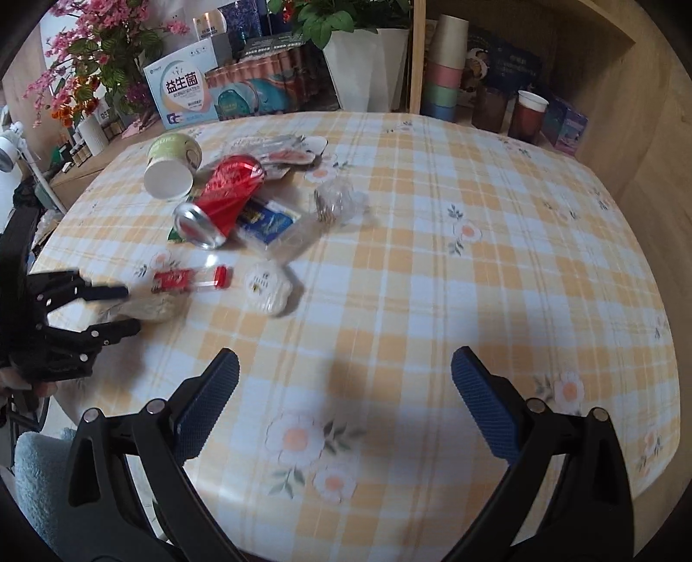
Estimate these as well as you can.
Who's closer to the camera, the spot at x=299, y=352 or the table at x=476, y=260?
The spot at x=299, y=352

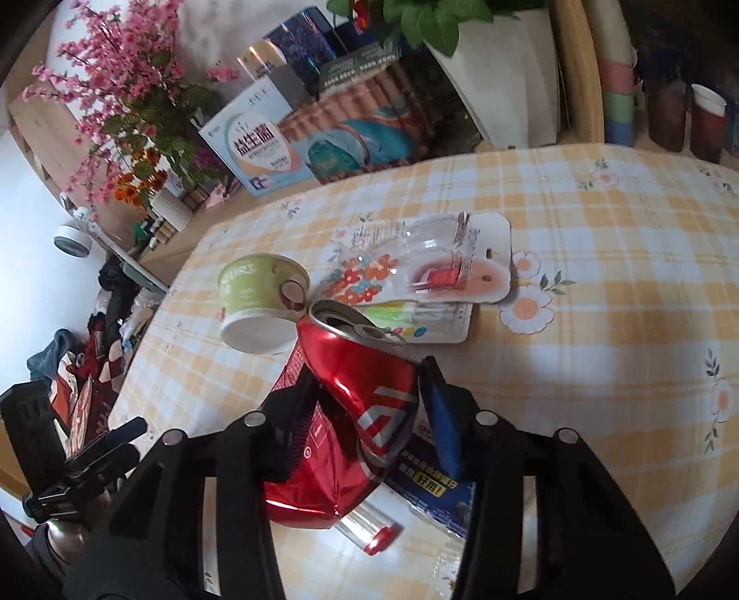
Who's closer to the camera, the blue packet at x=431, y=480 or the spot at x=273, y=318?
The blue packet at x=431, y=480

